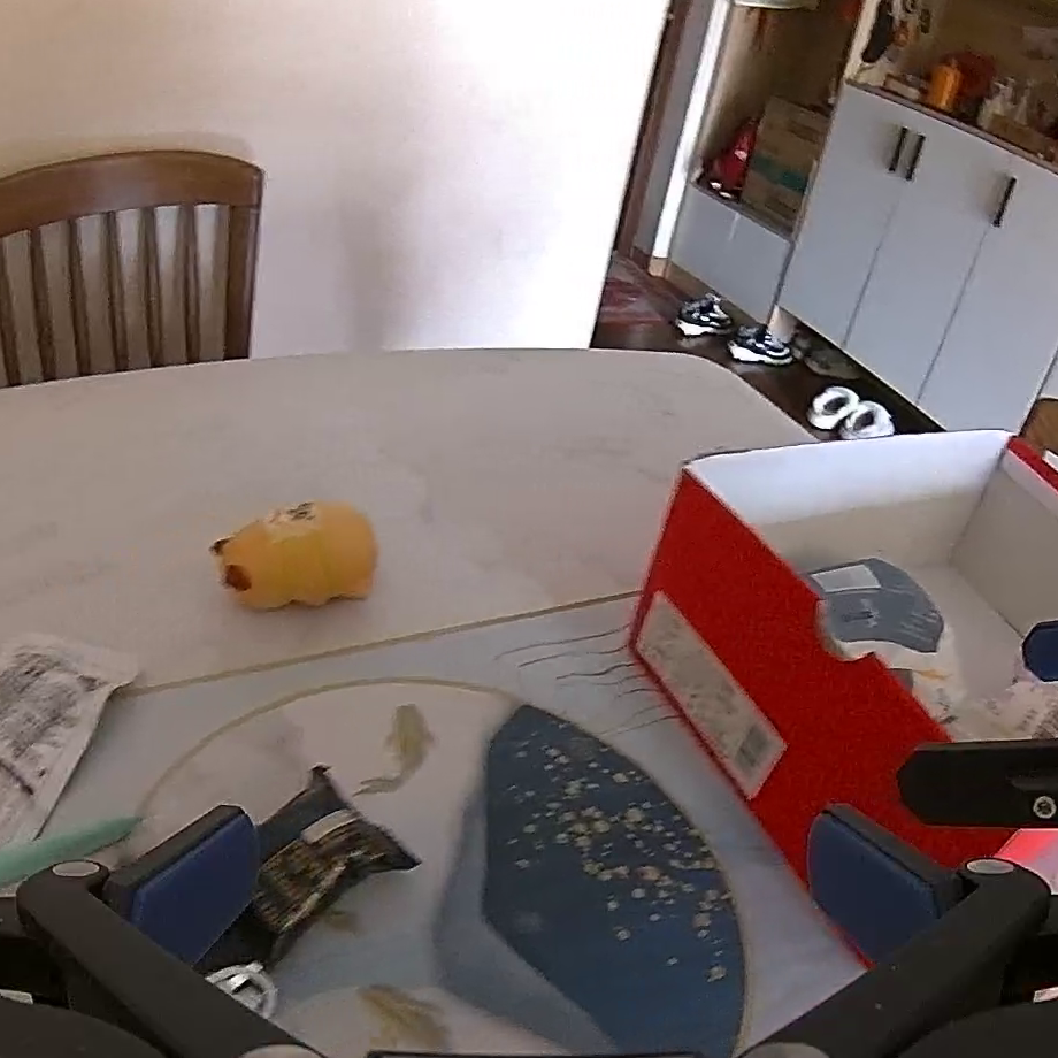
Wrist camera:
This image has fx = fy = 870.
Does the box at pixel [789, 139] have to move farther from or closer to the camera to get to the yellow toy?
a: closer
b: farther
a
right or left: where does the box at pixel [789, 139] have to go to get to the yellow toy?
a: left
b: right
a
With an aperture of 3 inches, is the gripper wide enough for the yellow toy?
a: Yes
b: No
a
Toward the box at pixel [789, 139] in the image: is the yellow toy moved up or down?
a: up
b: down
a
